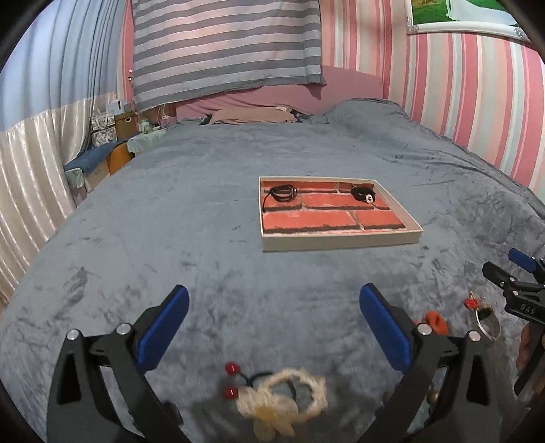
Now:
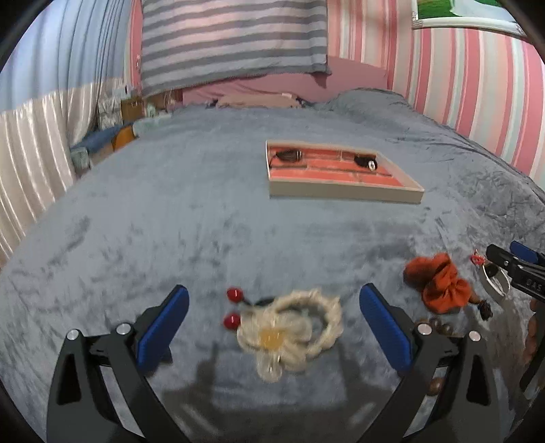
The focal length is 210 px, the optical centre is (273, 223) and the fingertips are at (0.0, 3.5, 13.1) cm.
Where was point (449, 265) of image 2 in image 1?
[440, 321]
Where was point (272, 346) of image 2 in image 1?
[266, 418]
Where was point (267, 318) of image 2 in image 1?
[261, 396]
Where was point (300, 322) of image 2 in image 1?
[290, 401]
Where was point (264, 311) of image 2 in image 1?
[259, 386]
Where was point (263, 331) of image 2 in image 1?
[257, 406]
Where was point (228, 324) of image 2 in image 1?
[227, 395]
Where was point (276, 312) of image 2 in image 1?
[269, 388]
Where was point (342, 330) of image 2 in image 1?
[327, 403]
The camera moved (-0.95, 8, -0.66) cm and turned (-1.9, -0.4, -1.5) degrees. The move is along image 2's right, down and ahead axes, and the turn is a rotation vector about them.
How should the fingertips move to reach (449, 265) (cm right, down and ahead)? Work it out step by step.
Match in image 1: (440, 321)
Lens distortion: too large to triangulate
Depth by eye ≈ 17.1 cm
Right of the camera ≈ 19.8 cm
Down from the camera ≈ 4.8 cm
From the fingertips = (right, down, depth) − fingertips = (19.8, 4.8, 17.1) − (0.0, 3.5, 13.1) = (19.8, 1.3, 4.0) cm
Would the fingertips close on that exact spot? no
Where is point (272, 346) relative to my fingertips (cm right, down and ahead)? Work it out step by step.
Match in image 1: (266, 418)
Lens distortion: too large to triangulate
Depth by eye ≈ 14.2 cm
Right of the camera ≈ -0.1 cm
Down from the camera ≈ 9.5 cm
From the fingertips = (right, down, depth) − fingertips = (-0.1, 9.5, 14.2) − (0.0, 3.5, 13.1) = (-0.1, 6.0, 1.1) cm
Would the fingertips close on that exact spot? no
